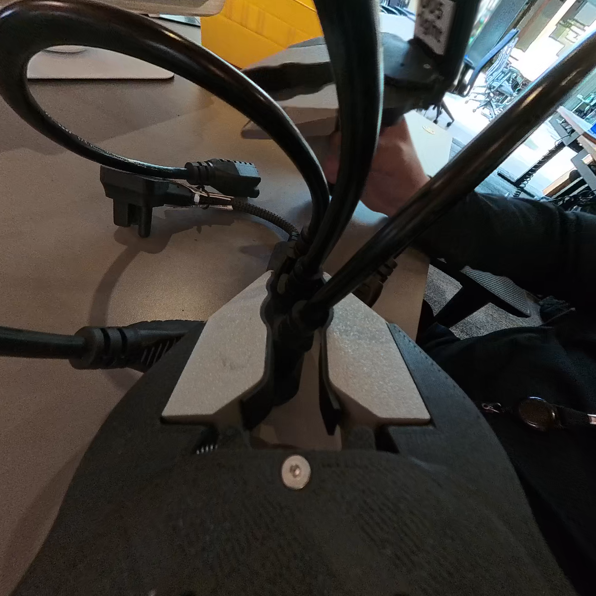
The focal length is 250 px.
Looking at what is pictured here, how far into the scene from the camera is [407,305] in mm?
248

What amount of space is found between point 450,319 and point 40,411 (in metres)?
0.622

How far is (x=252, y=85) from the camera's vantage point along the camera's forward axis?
0.236 feet

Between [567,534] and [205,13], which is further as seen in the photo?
[205,13]

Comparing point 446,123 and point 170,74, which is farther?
point 446,123

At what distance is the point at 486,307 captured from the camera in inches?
65.78

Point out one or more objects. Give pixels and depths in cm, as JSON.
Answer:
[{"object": "tabletop", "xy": [80, 290], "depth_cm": 15.5}]

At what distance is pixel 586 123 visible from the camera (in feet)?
8.140

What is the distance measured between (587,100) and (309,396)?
633.4 cm

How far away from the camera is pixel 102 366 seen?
101mm

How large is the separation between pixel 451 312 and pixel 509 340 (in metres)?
0.234

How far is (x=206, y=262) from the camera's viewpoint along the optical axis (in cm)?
19.6

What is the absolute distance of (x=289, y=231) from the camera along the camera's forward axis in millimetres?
237

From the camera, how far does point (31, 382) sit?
0.410 ft

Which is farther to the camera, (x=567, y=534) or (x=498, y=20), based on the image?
(x=498, y=20)

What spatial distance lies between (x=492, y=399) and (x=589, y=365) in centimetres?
9.2

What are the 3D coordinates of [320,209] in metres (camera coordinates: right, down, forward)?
(0.010, -0.039, 0.110)

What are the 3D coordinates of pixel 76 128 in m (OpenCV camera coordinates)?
(-0.199, -0.152, 0.224)
